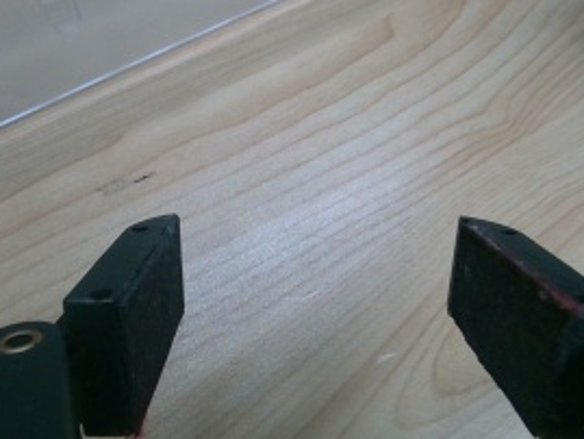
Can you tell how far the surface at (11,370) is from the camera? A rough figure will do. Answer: The camera sees the surface at (11,370) at a depth of 6 centimeters.
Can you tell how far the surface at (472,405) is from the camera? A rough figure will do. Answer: The camera sees the surface at (472,405) at a depth of 21 centimeters.
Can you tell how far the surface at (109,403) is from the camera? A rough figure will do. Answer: The camera sees the surface at (109,403) at a depth of 8 centimeters.
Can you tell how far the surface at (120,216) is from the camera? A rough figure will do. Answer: The camera sees the surface at (120,216) at a depth of 26 centimeters.
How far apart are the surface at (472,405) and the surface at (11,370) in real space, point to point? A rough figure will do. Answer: As the crow flies, the surface at (472,405) to the surface at (11,370) is 20 centimeters.
